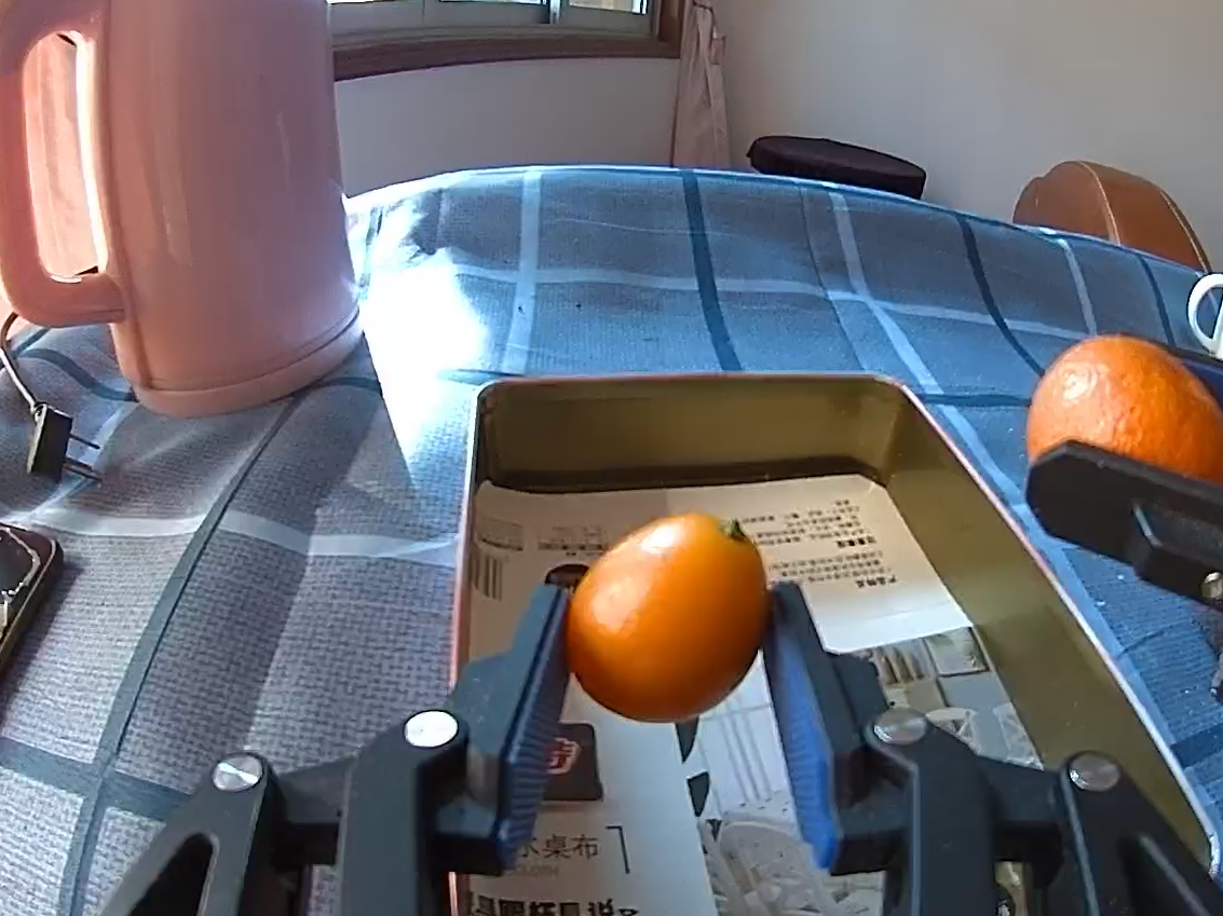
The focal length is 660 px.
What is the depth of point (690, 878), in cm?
12.5
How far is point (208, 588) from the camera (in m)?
0.167
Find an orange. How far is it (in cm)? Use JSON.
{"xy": [669, 615], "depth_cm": 10.1}
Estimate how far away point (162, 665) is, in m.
0.141
